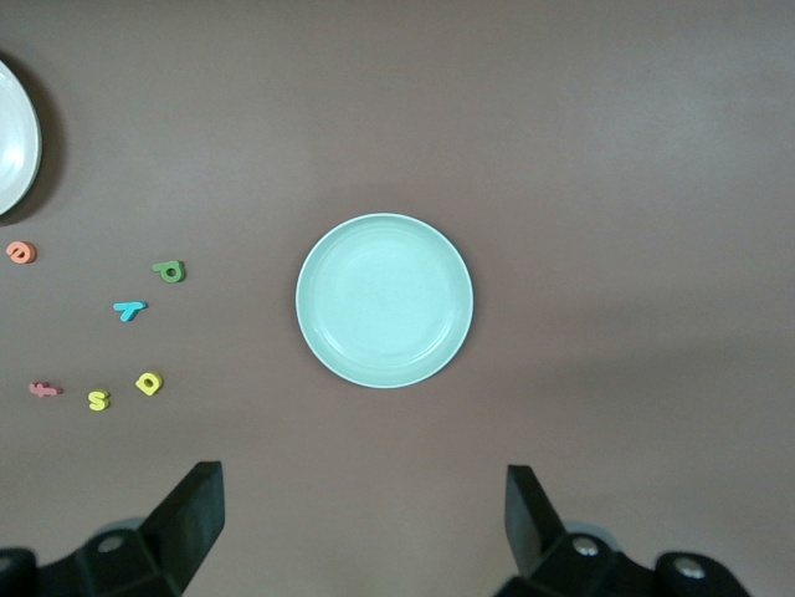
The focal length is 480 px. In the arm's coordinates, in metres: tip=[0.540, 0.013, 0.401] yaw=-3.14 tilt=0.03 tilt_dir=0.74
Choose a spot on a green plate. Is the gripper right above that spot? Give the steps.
Green plate: at (383, 300)
Spot straight below the gripper: (396, 304)
Gap right in the image ≈ -0.015 m
Gap up in the image ≈ 0.005 m
Image right, in the arm's axes = (cos(yaw), sin(yaw)) = (cos(-3.14), sin(-3.14)) = (-1.000, -0.002)
Image up, in the arm's axes = (-sin(yaw), cos(yaw)) = (0.002, -1.000)
Move = gap right · image right + gap up · image up = -0.015 · (-1.000, -0.002) + 0.005 · (0.002, -1.000) = (0.015, -0.005) m
Goal = tip + move = (0.540, 0.013) + (0.015, -0.005) = (0.555, 0.008) m
Length of the move = √(0.015² + (-0.005)²) = 0.016 m
Lined up (within 0.02 m)? 0.016 < 0.02, so yes
